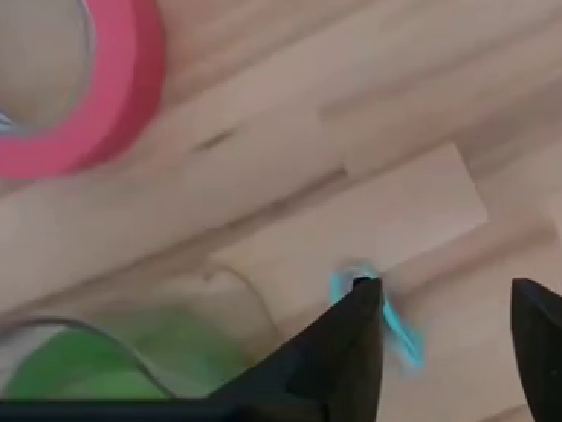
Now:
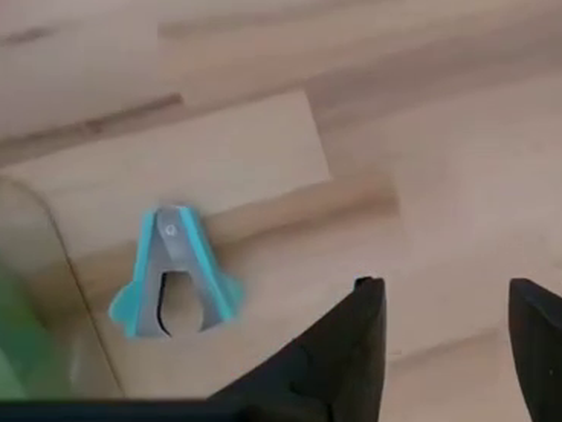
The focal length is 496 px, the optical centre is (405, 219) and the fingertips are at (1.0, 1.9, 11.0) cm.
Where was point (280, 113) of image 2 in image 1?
[434, 168]
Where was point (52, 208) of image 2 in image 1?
[253, 282]
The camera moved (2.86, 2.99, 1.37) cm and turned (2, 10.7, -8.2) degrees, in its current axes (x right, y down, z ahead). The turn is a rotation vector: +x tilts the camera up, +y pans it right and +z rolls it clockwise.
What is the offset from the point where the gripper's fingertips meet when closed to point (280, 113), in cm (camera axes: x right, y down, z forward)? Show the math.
Match in image 1: (434, 168)
Lens distortion: small
Without the rotation = (434, 168) rotated by (-2, -10.7, 8.2) degrees = (347, 183)
Disparity in y = 183 - 113 = 70 px
Pixels from centre = 183 - 219 = -36 px
Depth = (focal length * move down - pixels from centre * move ahead) / disparity = (496 * 2.99 - (-36) * 1.37) / 70 = (1483.04 - (-49.32)) / 70 = 1532.36 / 70 = 21.9 cm
Right of the camera = (x - centre x) * depth / focal length = (280 - 405) * 21.9 / 496 = -5.5 cm
Down from the camera = (y - centre y) * depth / focal length = (113 - 219) * 21.9 / 496 = -4.7 cm
From the fingertips = (right, down, depth) - fingertips = (-5.5, -4.7, 21.9) - (1.0, 1.9, 11.0) = (-6.5, -6.6, 10.9) cm
Is that point where the fingertips would close? no
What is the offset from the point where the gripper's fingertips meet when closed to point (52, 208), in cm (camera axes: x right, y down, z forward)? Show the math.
Match in image 1: (253, 282)
Lens distortion: small
Without the rotation = (253, 282) rotated by (-2, -10.7, 8.2) degrees = (134, 274)
Disparity in x = 134 - 52 = 82 px
Pixels from centre = 134 - 405 = -271 px
Depth = (focal length * move right - pixels from centre * move ahead) / disparity = (496 * 2.86 - (-271) * 1.37) / 82 = (1418.56 - (-371.27)) / 82 = 1789.83 / 82 = 21.8 cm
Right of the camera ≈ -15.7 cm
Down from the camera ≈ -0.5 cm
From the fingertips = (right, down, depth) - fingertips = (-15.7, -0.5, 21.8) - (1.0, 1.9, 11.0) = (-16.7, -2.4, 10.8) cm
Is that point where the fingertips would close? no
